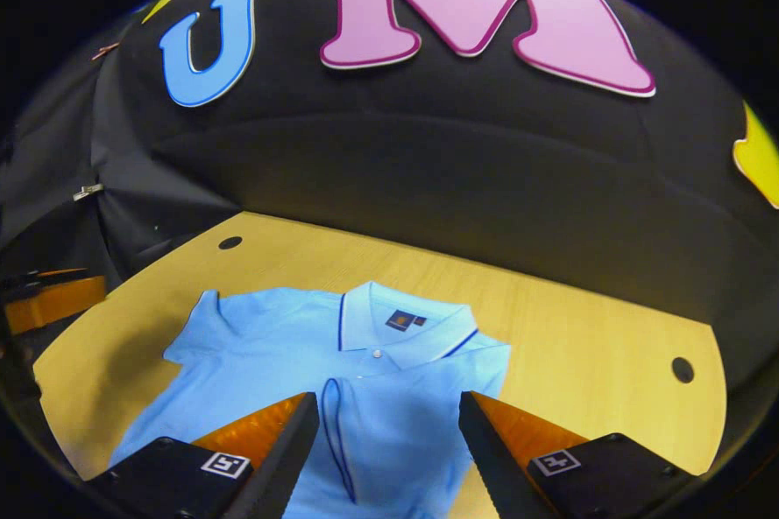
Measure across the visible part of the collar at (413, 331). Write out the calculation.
Physical span ≈ 15.7 cm
Opposite edges: (339, 313), (462, 344)
Span in the image = sqrt((462 - 339)^2 + (344 - 313)^2) = 127 px
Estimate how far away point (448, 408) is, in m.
0.236
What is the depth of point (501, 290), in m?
0.391
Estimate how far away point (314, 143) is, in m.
0.360
